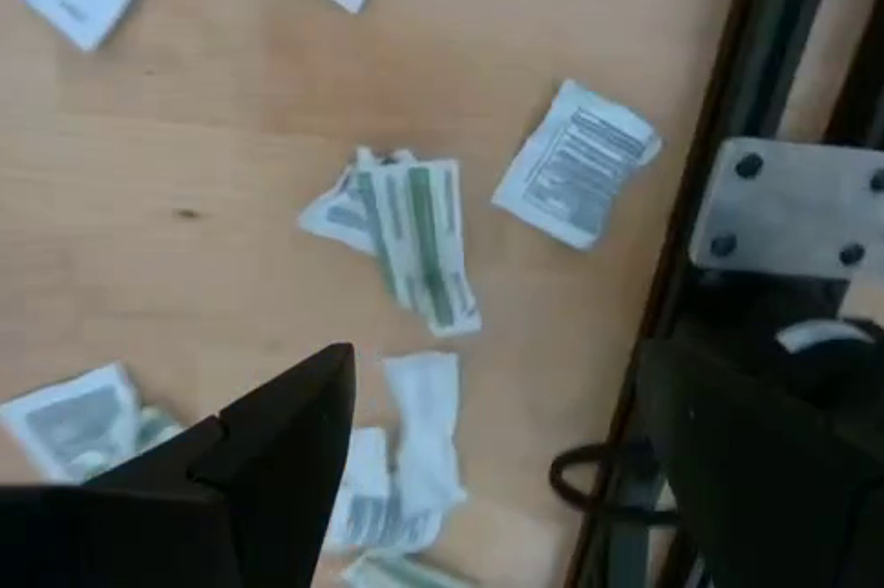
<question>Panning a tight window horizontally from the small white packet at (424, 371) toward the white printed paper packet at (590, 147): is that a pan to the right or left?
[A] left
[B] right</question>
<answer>B</answer>
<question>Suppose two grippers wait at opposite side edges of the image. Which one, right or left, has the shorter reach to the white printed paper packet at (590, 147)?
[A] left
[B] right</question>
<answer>B</answer>
